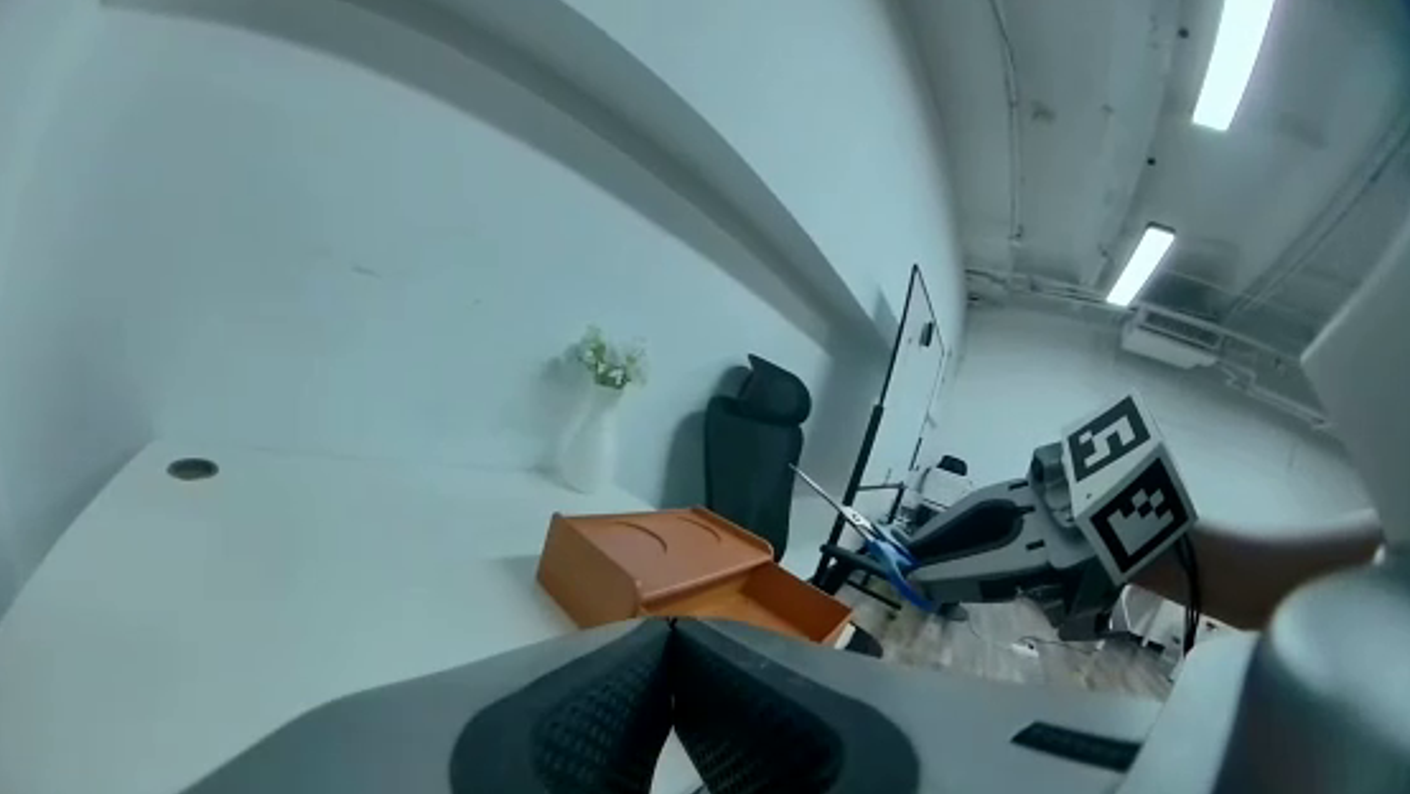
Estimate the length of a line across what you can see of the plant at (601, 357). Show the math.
True size ≈ 15.2 cm
Opposite edges: (572, 346), (646, 375)
Size in pixels = √((646 - 572)² + (375 - 346)²) = 79 px
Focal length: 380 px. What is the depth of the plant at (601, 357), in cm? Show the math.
Depth = focal length · true size / size in pixels = 380 · 15.2 / 79 = 73.1 cm
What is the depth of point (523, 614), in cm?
33.8
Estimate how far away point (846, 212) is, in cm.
109.5
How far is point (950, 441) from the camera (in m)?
4.198
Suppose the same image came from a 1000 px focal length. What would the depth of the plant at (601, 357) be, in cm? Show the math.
Depth = focal length · true size / size in pixels = 1000 · 15.2 / 79 = 192.4 cm
